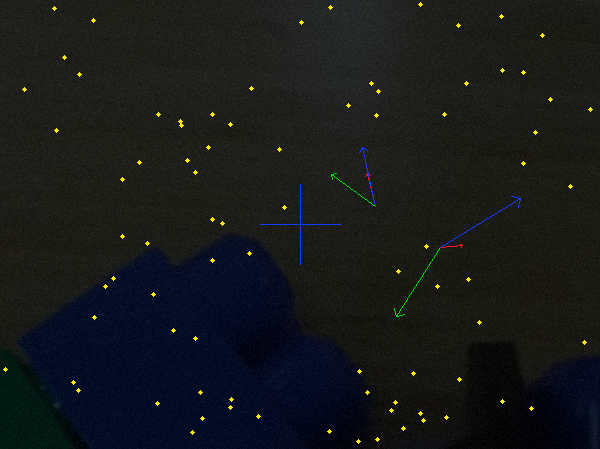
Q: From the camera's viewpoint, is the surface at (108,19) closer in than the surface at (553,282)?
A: No
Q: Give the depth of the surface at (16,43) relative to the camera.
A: 34.0 centimeters
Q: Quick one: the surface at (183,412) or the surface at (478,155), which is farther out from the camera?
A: The surface at (478,155)
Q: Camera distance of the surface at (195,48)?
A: 33.5 centimeters
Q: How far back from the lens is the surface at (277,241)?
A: 30.8 centimeters
